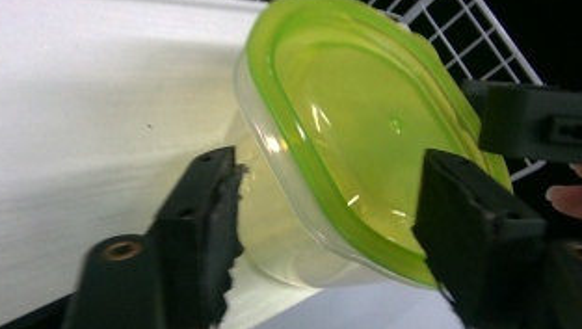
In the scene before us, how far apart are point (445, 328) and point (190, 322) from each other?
0.473m

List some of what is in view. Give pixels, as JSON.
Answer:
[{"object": "container", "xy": [344, 103]}]

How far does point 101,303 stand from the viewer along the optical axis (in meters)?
0.059

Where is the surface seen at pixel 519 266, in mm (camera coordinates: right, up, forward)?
(43, -19, 75)

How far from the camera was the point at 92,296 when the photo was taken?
60 millimetres

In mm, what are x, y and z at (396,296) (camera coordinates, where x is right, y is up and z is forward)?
(120, -150, 457)

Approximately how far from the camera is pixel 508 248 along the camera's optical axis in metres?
0.074

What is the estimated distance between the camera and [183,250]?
0.251ft

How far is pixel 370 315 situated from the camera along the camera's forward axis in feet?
1.386

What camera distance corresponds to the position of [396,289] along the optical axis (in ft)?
1.520

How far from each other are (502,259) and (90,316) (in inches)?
2.77

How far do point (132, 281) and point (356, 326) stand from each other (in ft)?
1.253

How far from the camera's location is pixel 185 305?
80mm

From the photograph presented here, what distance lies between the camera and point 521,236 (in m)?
0.074
